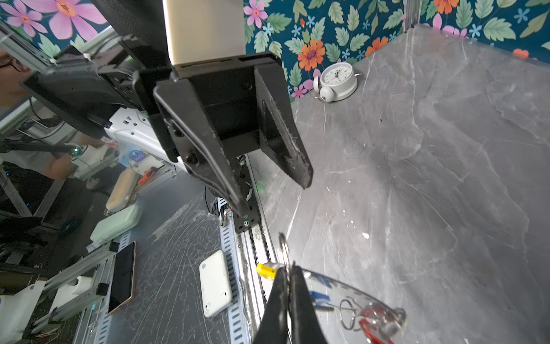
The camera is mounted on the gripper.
In terms of depth, which comes first from the camera: the spot at (477, 125) or the spot at (238, 79)?
(1) the spot at (238, 79) (2) the spot at (477, 125)
(1) the spot at (238, 79)
Who's closer to the camera, the spot at (280, 116) or the spot at (73, 29)?
(1) the spot at (280, 116) (2) the spot at (73, 29)
(1) the spot at (280, 116)
Which one is more in the foreground, the spot at (410, 299) or the spot at (214, 77)?
(1) the spot at (410, 299) (2) the spot at (214, 77)
(2) the spot at (214, 77)
What's the camera's distance to the spot at (290, 64)?
(1) 0.438 metres (2) 0.686 metres (3) 1.074 metres (4) 0.280 metres
(2) 0.686 metres
Straight-line distance, the spot at (280, 116) to the spot at (410, 299)?
(1) 0.358 metres (2) 0.596 metres
(1) 0.358 metres
